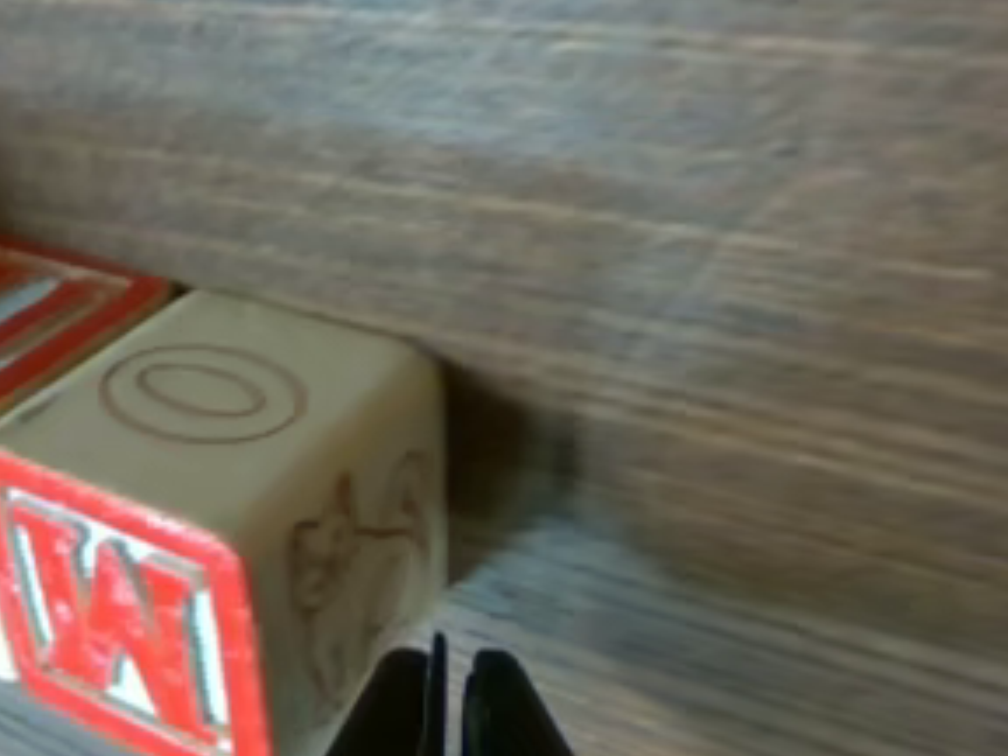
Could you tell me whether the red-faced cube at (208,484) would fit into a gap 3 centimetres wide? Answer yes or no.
no

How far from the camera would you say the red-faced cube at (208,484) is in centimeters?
8.8

